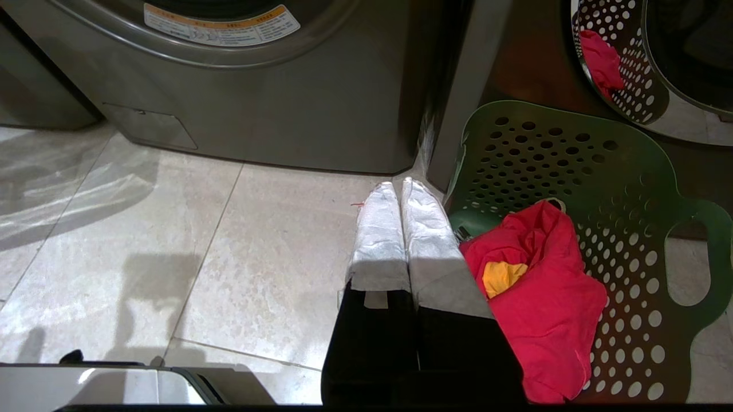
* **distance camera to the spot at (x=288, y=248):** 0.780 meters
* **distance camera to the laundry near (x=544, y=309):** 0.531 meters
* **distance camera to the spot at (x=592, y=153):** 0.571 meters
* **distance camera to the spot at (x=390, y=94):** 0.618 meters
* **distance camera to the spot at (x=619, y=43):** 0.424 meters
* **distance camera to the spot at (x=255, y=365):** 0.675 meters
